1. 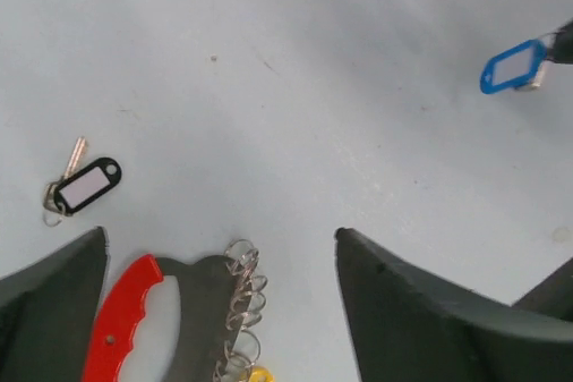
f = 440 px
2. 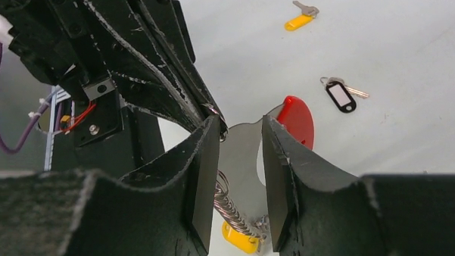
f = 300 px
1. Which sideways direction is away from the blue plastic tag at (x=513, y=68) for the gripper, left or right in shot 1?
left
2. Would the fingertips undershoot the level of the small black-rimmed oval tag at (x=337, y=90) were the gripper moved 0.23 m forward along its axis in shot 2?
no
